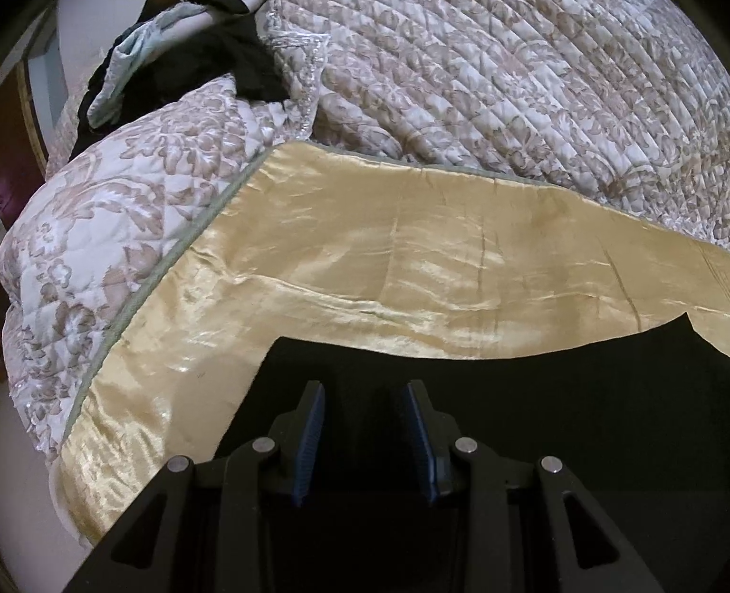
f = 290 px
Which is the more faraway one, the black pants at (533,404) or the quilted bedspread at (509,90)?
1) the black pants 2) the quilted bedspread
2)
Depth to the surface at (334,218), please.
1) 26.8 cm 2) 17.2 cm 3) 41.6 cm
1)
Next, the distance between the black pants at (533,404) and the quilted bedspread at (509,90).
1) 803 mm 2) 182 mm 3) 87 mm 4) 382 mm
4)
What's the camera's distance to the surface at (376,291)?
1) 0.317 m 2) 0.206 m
2)
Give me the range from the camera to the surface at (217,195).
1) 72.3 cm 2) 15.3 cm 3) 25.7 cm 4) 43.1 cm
3)
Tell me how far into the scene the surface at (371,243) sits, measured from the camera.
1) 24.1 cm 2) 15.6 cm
1)
